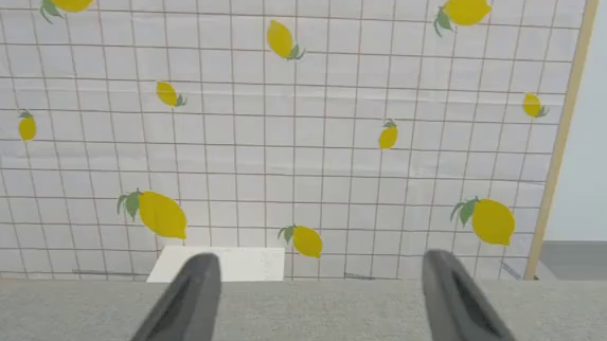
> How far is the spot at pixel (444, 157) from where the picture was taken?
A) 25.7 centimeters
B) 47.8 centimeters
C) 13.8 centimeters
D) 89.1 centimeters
D
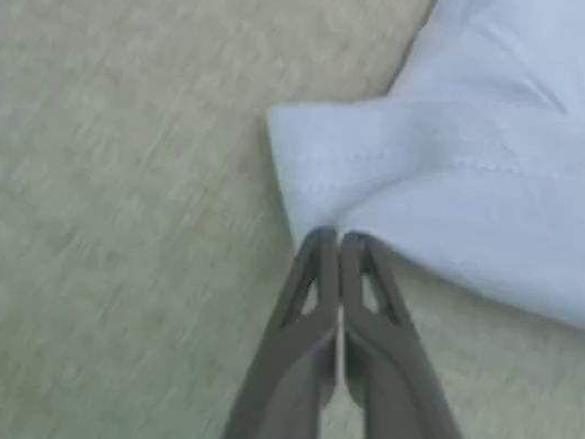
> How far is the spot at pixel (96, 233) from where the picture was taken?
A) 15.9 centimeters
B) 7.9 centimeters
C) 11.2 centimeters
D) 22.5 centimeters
C
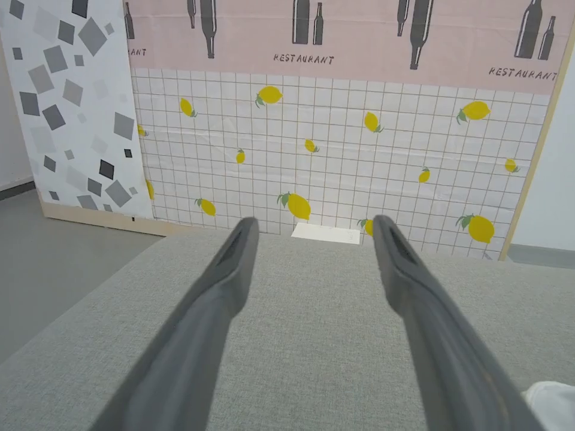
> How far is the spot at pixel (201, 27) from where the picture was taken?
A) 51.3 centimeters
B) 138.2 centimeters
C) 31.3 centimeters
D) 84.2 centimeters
D
